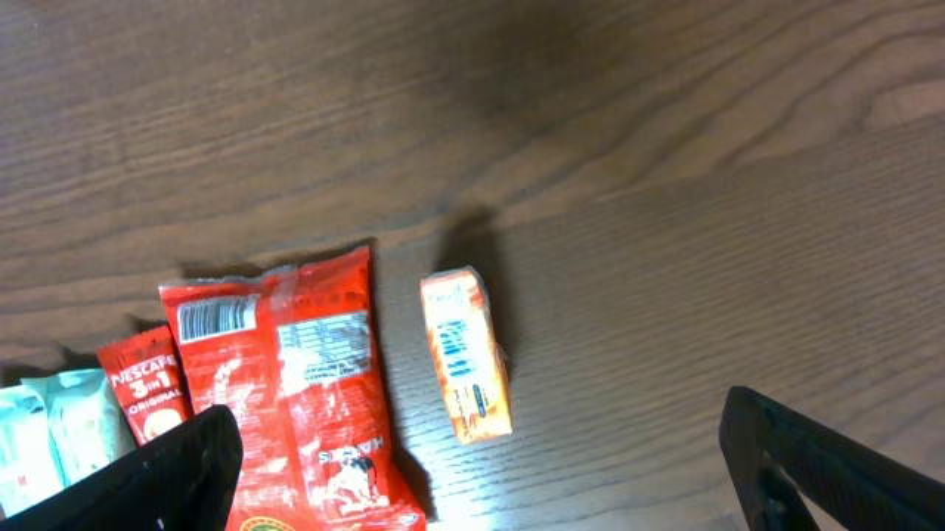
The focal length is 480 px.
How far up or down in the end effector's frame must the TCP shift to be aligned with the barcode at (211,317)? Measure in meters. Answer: down: 0.052
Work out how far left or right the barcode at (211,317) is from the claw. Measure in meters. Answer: left: 0.128
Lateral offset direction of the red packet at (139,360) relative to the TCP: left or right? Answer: left
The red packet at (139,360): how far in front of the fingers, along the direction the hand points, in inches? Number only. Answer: 5.2
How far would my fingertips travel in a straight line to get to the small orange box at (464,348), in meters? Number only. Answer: 0.113
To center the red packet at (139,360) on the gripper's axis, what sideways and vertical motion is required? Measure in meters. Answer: left: 0.173; down: 0.079
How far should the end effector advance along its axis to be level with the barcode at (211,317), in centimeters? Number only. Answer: 13.2
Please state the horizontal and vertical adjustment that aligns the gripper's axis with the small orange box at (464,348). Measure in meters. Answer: left: 0.002; down: 0.049
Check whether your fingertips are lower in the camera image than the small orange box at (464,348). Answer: yes
